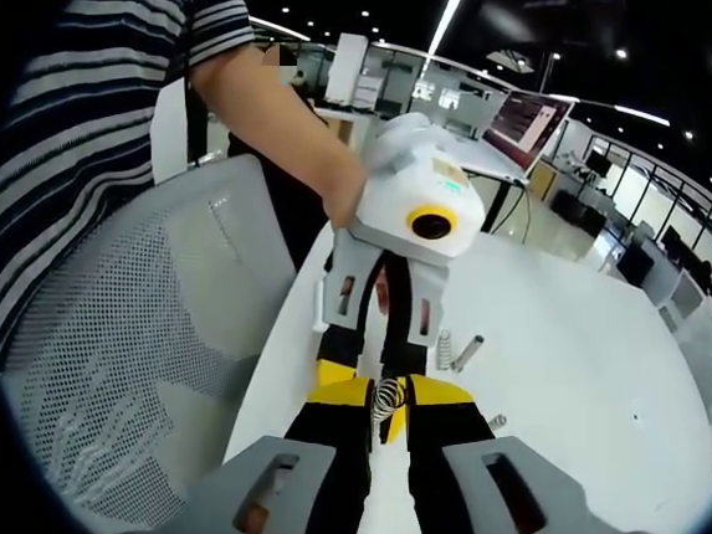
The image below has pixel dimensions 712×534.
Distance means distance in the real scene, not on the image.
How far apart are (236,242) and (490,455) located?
0.278 metres

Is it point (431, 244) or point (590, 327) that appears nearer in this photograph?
point (431, 244)

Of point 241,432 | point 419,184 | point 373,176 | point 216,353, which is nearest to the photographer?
point 419,184

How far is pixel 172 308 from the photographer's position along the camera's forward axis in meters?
0.186

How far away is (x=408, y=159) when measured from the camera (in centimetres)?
13.5

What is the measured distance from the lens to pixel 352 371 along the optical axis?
0.146 metres

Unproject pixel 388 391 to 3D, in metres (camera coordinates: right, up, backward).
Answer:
(0.014, -0.059, -0.114)

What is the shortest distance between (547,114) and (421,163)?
0.620 metres

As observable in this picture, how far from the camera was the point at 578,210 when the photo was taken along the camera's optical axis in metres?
3.339

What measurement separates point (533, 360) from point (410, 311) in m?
0.269

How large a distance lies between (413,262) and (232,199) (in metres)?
0.197

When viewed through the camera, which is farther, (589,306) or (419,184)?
(589,306)

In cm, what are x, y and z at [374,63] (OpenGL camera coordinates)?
(26.1, 400.7, -406.4)

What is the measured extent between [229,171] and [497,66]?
586.6 cm

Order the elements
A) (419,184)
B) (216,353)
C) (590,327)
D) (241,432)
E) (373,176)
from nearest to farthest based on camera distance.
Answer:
(419,184), (373,176), (241,432), (216,353), (590,327)

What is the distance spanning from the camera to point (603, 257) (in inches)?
109.30

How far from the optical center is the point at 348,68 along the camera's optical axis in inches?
161.87

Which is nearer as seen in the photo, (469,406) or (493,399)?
(469,406)

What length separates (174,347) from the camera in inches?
7.21

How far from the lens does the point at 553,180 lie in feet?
11.652

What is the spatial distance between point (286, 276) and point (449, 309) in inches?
9.09

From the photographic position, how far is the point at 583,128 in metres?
3.335

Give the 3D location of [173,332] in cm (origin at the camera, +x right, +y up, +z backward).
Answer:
(-16.1, -5.6, -18.4)
